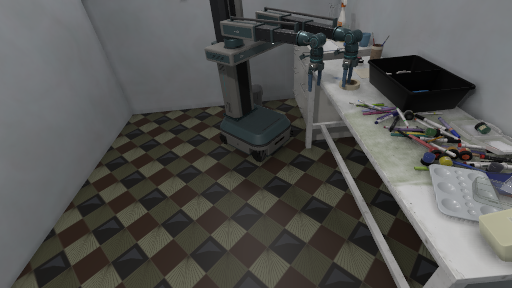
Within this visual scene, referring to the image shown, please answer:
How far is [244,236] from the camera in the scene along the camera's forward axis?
1522 mm

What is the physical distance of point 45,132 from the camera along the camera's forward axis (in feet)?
5.65

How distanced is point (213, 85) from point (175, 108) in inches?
22.61

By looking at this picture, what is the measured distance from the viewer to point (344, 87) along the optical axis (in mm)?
1336

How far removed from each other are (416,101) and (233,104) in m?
1.37

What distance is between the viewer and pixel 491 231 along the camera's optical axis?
56.2 centimetres

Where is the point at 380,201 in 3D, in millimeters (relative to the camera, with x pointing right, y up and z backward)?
(854, -394, -1644)

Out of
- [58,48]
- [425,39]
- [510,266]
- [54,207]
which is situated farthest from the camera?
[58,48]

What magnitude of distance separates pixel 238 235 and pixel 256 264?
0.22 m

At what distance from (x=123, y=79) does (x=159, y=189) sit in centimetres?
153.1

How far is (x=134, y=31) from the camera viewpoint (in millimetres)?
2418

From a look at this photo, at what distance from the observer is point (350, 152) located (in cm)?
207.1

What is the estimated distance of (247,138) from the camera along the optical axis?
200.2cm

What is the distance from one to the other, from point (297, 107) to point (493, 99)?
1.89 metres

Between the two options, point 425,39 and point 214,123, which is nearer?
point 425,39

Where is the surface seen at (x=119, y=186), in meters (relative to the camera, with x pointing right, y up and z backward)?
(-1.127, -0.351, -1.980)

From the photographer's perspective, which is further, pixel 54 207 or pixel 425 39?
pixel 54 207

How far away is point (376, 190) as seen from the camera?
1722mm

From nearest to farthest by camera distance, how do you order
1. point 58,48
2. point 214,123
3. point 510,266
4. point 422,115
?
point 510,266, point 422,115, point 58,48, point 214,123

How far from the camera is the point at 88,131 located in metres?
2.16

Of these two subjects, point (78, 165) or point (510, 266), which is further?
point (78, 165)

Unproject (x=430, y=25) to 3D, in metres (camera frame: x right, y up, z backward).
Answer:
(0.899, 0.610, -1.235)

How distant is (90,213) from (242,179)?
115.1 cm
